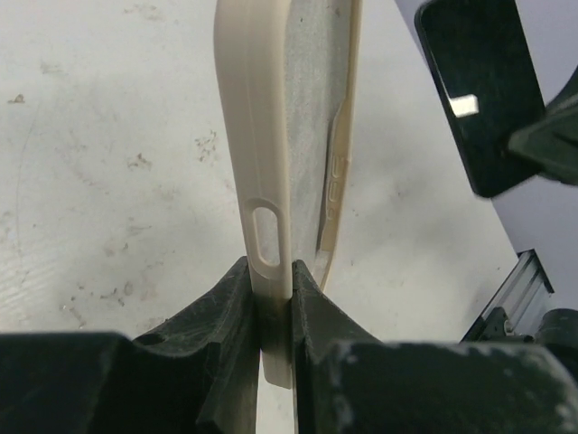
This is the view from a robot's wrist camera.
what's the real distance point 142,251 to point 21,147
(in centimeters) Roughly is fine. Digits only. 11
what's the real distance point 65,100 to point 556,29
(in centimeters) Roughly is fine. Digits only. 70
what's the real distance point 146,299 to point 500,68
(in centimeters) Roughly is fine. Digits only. 30
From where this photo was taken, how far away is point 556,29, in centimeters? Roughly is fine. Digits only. 61
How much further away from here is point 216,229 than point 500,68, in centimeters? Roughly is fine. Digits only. 9
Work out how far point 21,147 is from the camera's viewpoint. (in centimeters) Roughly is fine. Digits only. 28
